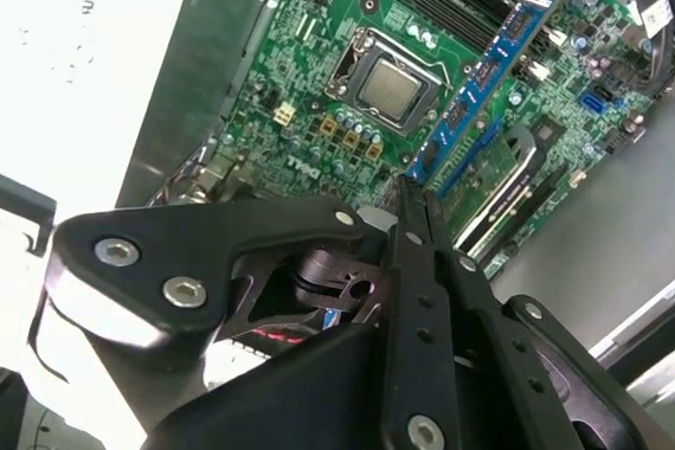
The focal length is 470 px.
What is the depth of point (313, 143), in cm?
34.3
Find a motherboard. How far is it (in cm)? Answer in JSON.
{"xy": [374, 43], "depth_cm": 30.0}
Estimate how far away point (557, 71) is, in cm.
30.6
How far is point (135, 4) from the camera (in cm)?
16.6
